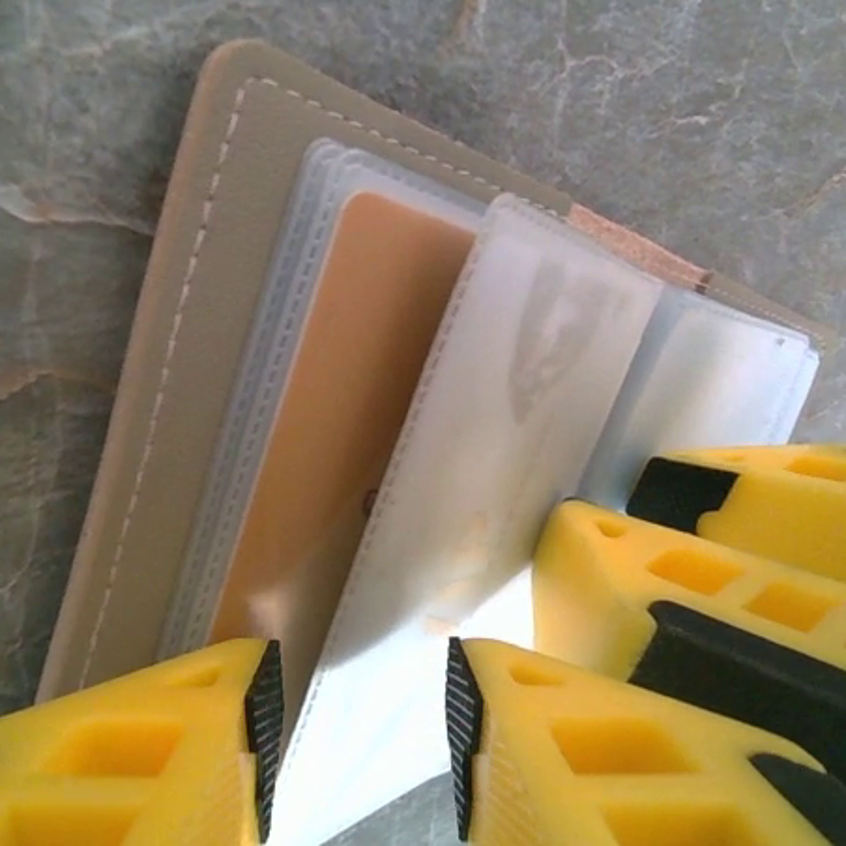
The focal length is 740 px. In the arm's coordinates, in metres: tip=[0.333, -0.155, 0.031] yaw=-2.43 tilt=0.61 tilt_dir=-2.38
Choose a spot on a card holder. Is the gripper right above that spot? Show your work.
Card holder: pixel (547, 313)
Where the gripper would land: (331, 637)
Offset right in the picture ≈ 0.036 m
Offset up in the picture ≈ 0.039 m
Picture right, in the arm's axes = (cos(yaw), sin(yaw)) = (cos(-2.43), sin(-2.43)) = (-0.757, -0.653)
Picture up, in the arm's axes = (-sin(yaw), cos(yaw)) = (0.653, -0.757)
Move = offset right × picture right + offset up × picture up = 0.036 × (-0.757, -0.653) + 0.039 × (0.653, -0.757) = (-0.002, -0.053) m
Goal = tip + move = (0.333, -0.155) + (-0.002, -0.053) = (0.331, -0.208) m
Length of the move = √((-0.002)² + (-0.053)²) = 0.053 m
Lined up (within 0.02 m)? 0.053 ≥ 0.02, so no
